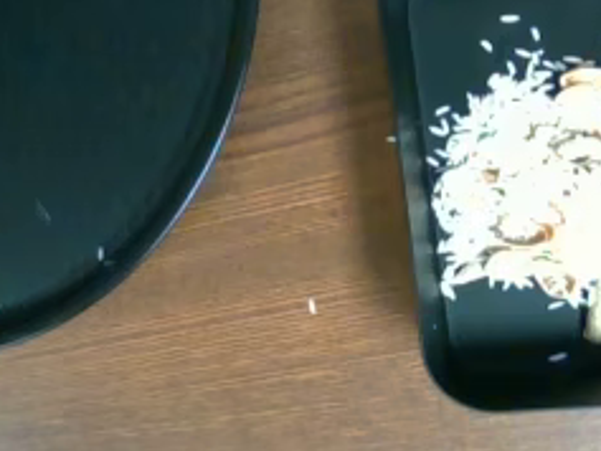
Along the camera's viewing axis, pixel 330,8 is 14.4 in out.
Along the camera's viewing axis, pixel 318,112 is 14.5 in out.
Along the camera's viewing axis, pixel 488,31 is 13.9 in out.
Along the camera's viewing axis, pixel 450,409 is 14.4 in out.
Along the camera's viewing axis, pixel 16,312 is 15.4 in out.
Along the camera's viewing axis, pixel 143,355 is 15.2 in out.
